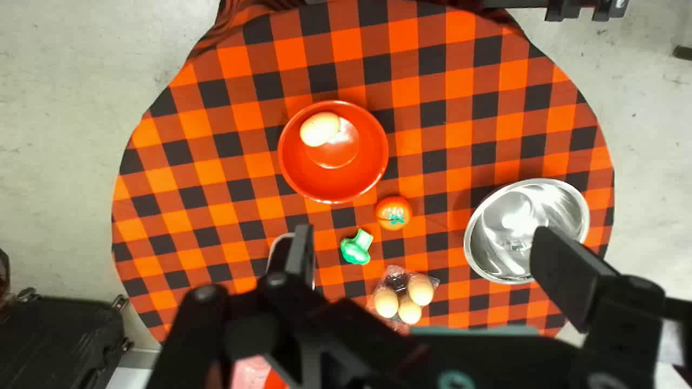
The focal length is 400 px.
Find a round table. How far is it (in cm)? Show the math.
Position in the image: (215, 162)
Endpoints: (119, 172), (611, 164)
Size in the image = √((611 - 119)² + (172 - 164)²) = 492 px
Physical size ≈ 81.2 cm
Distance = focal length × physical size / size in the image = 400 × 81.2 / 492 = 66.0 cm
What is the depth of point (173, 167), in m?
0.65
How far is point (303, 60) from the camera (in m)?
0.58
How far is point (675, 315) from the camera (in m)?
0.11
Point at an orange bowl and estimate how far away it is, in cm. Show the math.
Position in the image: (346, 179)
Endpoints: (284, 179), (380, 124)
Size in the image = √((380 - 284)² + (179 - 124)²) = 111 px
Physical size ≈ 16.5 cm
Distance = focal length × physical size / size in the image = 400 × 16.5 / 111 = 59.5 cm
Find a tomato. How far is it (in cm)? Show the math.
Position in the image: (393, 212)
Endpoints: (376, 213), (412, 213)
Size in the image = 412 - 376 = 36 px
Physical size ≈ 6.0 cm
Distance = focal length × physical size / size in the image = 400 × 6.0 / 36 = 66.7 cm
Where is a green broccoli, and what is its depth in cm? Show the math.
Position in the image: (356, 247)
Endpoints: (354, 263), (357, 231)
Size in the image = √((357 - 354)² + (263 - 231)²) = 32 px
Physical size ≈ 5.7 cm
Distance = focal length × physical size / size in the image = 400 × 5.7 / 32 = 71.2 cm
